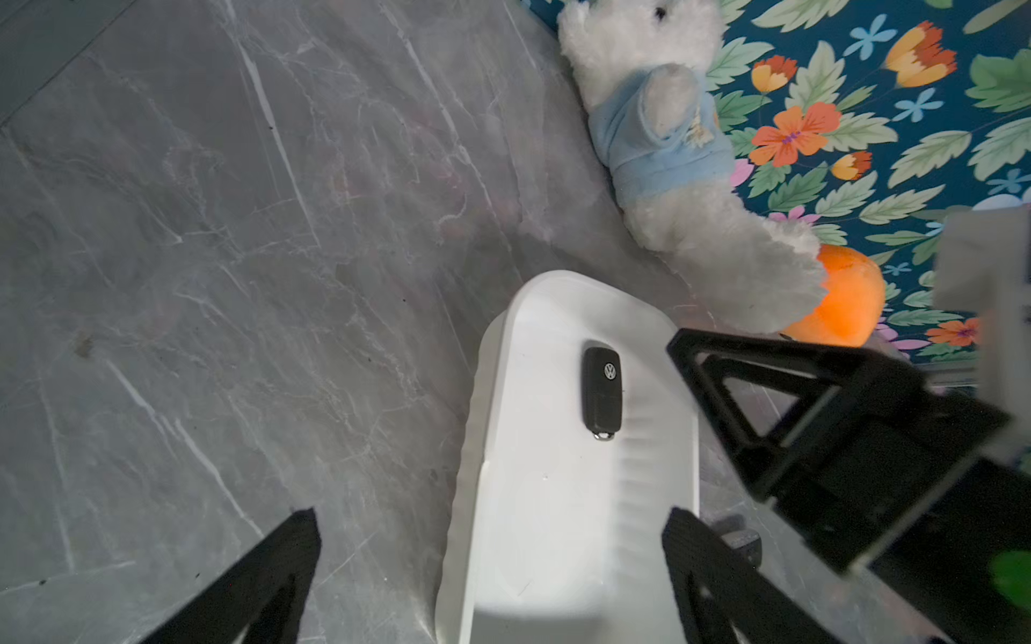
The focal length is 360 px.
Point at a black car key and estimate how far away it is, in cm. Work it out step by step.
Pixel: (602, 390)
Edge pixels: (580, 393), (622, 393)
Span in pixels = 622 - 580 = 42 px
Real span ≈ 3.4 cm
Distance = focal length · real span / span in pixels = 360 · 3.4 / 42 = 29.1 cm
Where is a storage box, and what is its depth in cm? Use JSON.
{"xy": [546, 503], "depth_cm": 26.2}
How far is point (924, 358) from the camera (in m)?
0.68
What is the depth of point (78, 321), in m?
0.17
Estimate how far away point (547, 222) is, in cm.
31.9
